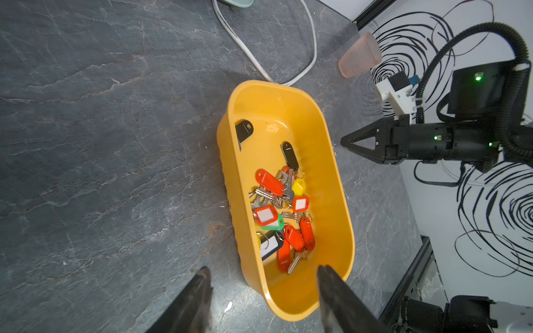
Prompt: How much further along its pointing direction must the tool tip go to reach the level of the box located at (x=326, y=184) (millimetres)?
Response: 183 mm

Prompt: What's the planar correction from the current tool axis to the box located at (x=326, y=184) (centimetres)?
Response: Right 9.5 cm / down 6.3 cm

